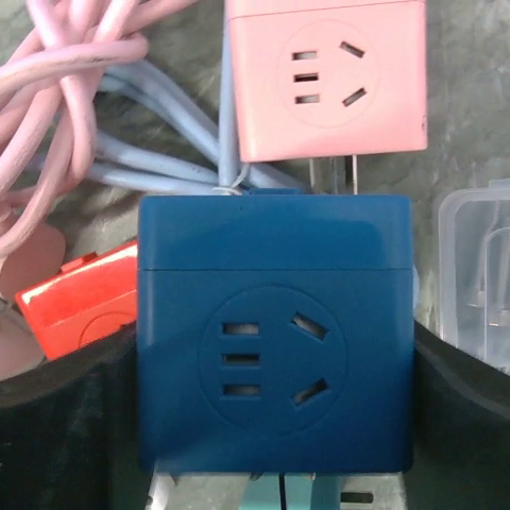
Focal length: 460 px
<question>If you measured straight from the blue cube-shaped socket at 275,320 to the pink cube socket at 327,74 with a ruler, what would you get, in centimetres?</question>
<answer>8.1 centimetres</answer>
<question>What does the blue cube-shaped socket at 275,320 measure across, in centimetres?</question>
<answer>5.9 centimetres</answer>
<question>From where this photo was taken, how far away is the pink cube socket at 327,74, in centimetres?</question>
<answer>13.9 centimetres</answer>
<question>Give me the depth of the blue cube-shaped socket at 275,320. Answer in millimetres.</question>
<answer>97 millimetres</answer>
